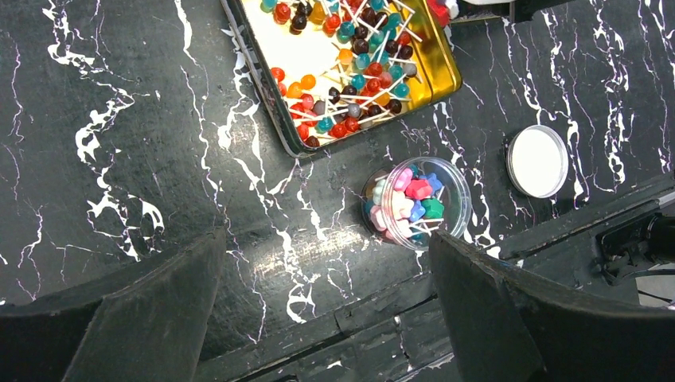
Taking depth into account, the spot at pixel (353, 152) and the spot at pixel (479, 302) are 25.3 centimetres apart.
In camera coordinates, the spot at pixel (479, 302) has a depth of 10.0 centimetres.
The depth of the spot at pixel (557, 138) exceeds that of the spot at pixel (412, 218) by 9.0 centimetres.
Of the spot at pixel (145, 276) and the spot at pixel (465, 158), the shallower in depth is the spot at pixel (145, 276).
